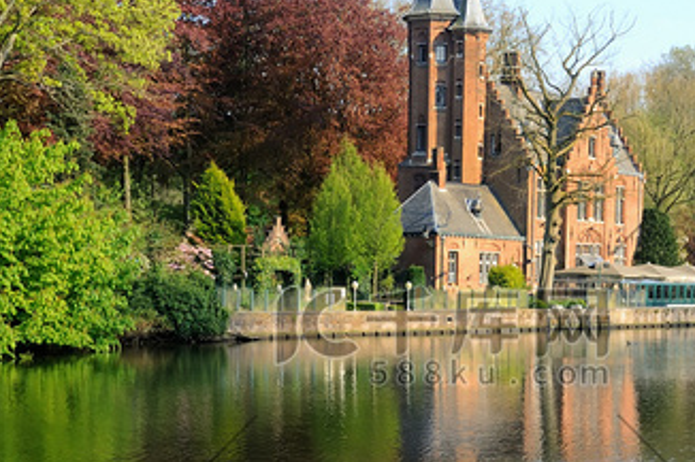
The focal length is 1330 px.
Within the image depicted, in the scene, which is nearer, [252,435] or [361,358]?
[252,435]

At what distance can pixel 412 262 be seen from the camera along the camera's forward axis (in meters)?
65.7

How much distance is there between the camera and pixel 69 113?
151 ft

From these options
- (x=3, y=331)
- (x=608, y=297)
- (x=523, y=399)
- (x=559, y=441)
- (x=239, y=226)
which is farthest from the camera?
(x=608, y=297)

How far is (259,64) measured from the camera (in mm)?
63466

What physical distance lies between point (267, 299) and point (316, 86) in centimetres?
1712

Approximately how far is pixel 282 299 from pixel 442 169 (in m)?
21.2

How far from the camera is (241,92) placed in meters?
64.0

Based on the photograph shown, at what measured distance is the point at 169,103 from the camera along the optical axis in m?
51.0

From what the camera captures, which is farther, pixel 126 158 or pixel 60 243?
pixel 126 158

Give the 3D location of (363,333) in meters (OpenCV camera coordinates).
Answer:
(0.60, 3.80, 49.39)

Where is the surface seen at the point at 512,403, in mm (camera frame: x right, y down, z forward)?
(3617, 3776, 28885)

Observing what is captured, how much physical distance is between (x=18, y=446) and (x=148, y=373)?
1298 cm

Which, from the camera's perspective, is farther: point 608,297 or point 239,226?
point 608,297

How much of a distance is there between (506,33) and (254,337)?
3644 centimetres

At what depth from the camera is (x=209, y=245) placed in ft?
170

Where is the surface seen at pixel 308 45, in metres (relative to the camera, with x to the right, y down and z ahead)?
(-1.75, -8.41, 61.89)

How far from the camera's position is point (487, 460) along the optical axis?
2058 cm

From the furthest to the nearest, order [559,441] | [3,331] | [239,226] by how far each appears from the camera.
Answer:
[239,226] > [3,331] > [559,441]

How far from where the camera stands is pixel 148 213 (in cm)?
5223

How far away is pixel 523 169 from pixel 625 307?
34.7 feet

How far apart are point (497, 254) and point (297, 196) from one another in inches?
444

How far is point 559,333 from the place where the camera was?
57835 mm
